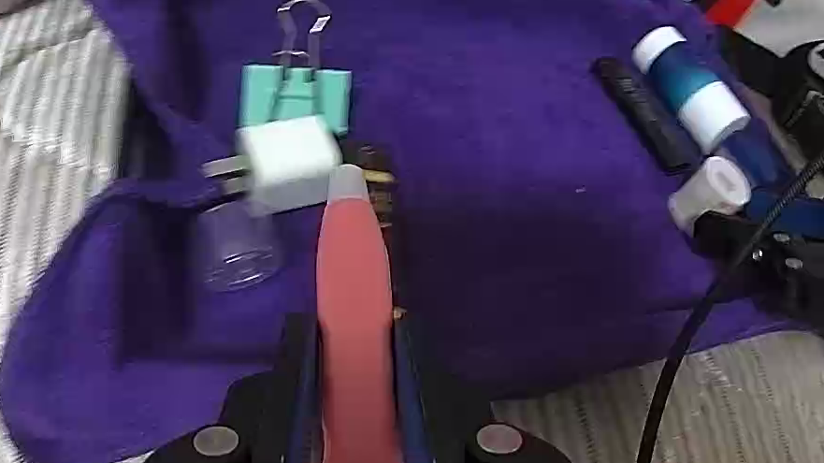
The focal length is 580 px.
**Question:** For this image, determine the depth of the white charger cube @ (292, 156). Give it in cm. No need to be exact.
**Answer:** 19 centimetres

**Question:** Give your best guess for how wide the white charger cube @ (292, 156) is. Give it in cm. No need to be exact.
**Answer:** 3 centimetres

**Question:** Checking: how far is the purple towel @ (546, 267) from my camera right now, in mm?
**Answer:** 218 millimetres

